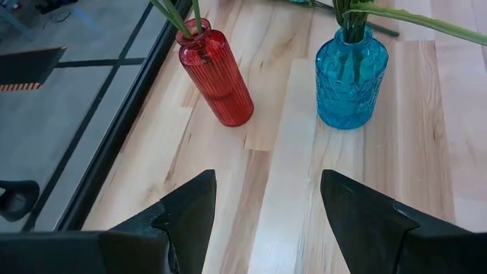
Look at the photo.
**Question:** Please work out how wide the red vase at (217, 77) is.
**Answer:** about 5.0 cm

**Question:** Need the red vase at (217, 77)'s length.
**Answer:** about 13.7 cm

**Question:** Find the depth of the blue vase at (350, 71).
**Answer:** about 21.7 cm

